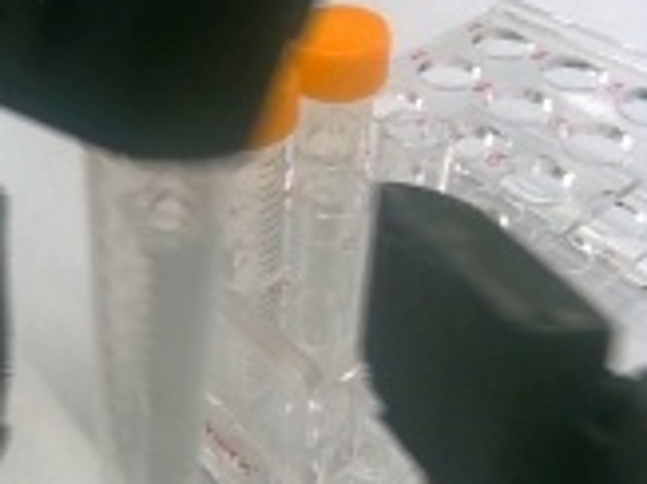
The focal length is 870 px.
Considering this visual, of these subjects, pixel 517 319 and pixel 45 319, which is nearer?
pixel 517 319

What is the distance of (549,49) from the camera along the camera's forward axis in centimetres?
27.6

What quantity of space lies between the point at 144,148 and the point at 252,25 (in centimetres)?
1.3

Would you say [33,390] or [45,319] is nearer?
[33,390]

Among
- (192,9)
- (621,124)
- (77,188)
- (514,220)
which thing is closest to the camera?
(192,9)

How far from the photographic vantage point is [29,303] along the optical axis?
0.928 ft

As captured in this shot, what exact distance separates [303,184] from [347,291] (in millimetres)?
26

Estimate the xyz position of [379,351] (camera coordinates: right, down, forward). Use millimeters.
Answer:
(6, 13, 103)

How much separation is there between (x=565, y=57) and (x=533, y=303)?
0.663 feet

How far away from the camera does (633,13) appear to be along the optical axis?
44.1 centimetres

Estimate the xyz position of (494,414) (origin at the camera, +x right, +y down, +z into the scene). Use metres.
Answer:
(0.015, 0.016, 0.085)

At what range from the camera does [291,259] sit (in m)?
0.189

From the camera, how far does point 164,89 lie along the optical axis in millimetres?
68

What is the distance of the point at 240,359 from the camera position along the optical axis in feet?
0.634

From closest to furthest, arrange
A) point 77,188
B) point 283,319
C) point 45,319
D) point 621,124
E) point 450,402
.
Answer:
point 450,402
point 283,319
point 621,124
point 45,319
point 77,188

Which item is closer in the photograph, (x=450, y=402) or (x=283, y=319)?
(x=450, y=402)

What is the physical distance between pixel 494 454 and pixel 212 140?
4.0 cm

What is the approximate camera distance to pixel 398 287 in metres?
0.098

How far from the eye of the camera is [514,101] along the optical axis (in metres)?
0.260

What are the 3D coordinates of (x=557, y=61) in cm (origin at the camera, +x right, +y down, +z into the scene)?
(6.5, -5.2, 27.1)

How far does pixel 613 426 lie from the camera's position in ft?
0.270

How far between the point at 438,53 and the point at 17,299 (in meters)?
0.157

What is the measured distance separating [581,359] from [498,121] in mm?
175
